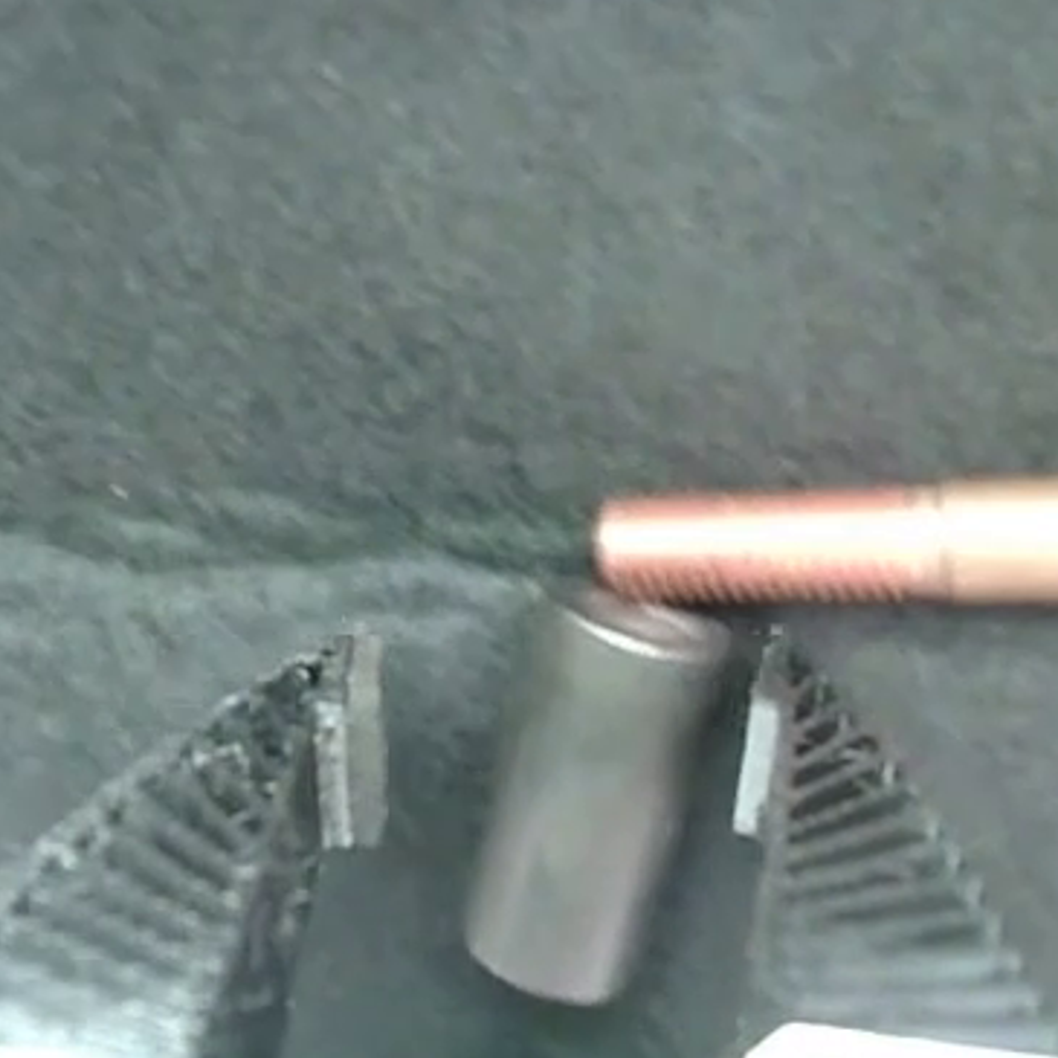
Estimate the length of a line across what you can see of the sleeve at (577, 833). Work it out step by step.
Physical span ≈ 4.3 cm
Edges: (528, 994), (647, 606)
Apparent span = √((647 − 528)² + (994 − 606)²) = 406 px
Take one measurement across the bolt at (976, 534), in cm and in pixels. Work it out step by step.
Physical span ≈ 1.1 cm
Edges: (976, 481), (978, 603)
Apparent span = √((978 − 976)² + (603 − 481)²) = 122 px
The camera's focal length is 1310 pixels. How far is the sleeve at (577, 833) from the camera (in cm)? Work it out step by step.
Distance from the camera = focal length × physical span / apparent span = 1310 × 4.3 / 406 = 13.9 cm
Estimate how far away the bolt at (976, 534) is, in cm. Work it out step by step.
Distance from the camera = focal length × physical span / apparent span = 1310 × 1.1 / 122 = 11.8 cm
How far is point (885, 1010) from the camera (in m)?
0.08
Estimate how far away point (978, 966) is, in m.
0.09
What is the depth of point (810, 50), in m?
0.13
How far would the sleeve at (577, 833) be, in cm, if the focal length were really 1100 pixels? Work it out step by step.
Distance from the camera = focal length × physical span / apparent span = 1100 × 4.3 / 406 = 11.7 cm
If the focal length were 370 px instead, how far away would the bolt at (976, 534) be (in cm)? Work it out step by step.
Distance from the camera = focal length × physical span / apparent span = 370 × 1.1 / 122 = 3.3 cm
